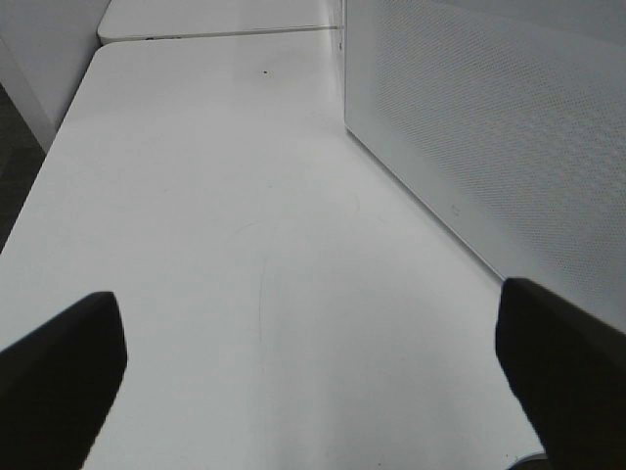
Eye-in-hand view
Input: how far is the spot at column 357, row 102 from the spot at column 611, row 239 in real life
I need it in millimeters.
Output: Approx. 278 millimeters.
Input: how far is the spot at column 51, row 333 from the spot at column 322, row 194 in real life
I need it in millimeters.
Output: Approx. 402 millimeters.
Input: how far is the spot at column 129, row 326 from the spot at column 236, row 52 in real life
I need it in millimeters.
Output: Approx. 426 millimeters.
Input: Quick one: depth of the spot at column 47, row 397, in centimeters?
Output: Approx. 9.0 centimeters.
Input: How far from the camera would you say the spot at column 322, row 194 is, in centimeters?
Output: Approx. 49.1 centimeters.
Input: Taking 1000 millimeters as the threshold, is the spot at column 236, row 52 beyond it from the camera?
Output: No.
